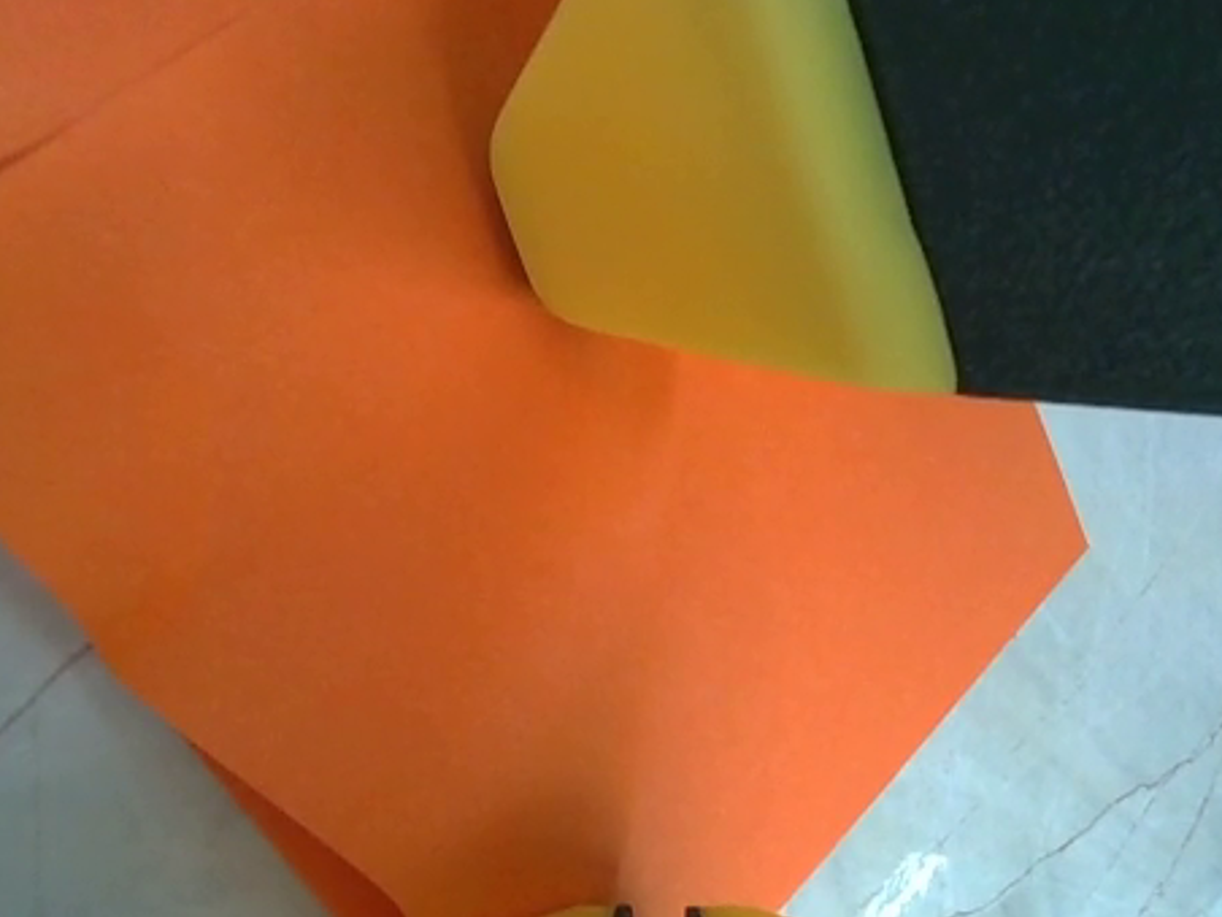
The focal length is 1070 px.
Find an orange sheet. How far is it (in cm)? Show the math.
Position in the image: (558, 615)
Edges: (147, 83), (864, 808)
Size in the image = √((864 − 147)² + (808 − 83)²) = 1020 px
Actual size ≈ 9.1 cm
Distance from the camera = focal length × actual size / size in the image = 1070 × 9.1 / 1020 = 9.5 cm
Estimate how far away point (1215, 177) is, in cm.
5.0
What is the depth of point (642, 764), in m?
0.10
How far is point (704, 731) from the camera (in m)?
0.10
